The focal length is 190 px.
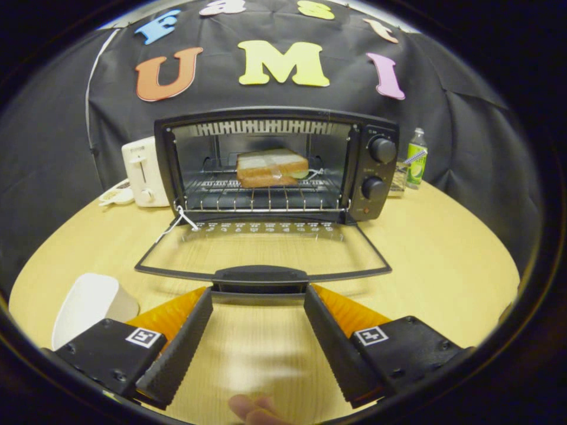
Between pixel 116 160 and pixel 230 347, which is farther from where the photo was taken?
pixel 116 160

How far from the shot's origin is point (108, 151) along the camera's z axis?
0.503 metres

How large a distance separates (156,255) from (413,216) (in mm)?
468

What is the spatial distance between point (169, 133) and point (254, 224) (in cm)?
20.0

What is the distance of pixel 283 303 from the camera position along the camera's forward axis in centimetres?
17.1

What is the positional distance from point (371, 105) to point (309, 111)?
650 millimetres

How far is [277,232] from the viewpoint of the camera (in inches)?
10.96

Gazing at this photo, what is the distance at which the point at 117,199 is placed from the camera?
12.97 inches

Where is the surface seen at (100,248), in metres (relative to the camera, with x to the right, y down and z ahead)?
(-0.292, 0.067, 0.192)

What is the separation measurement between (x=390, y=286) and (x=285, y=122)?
0.877ft

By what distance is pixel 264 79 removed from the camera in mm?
538

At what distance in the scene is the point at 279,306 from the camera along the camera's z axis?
16.7cm

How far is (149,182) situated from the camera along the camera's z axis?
0.922 ft

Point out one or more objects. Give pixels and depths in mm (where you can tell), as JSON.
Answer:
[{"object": "white plate", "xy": [89, 304]}, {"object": "door handle", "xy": [260, 277]}, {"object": "wire rack", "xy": [260, 198]}, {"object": "round wooden table", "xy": [443, 260]}, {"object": "sandwich", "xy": [271, 167], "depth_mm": 272}, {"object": "small dish", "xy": [116, 193], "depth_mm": 352}]

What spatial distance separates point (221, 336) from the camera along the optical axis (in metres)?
0.126

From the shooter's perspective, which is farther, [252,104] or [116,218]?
[252,104]

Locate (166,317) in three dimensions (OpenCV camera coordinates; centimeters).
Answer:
(-6.8, 7.4, 8.1)

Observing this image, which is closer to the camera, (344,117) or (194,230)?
(344,117)
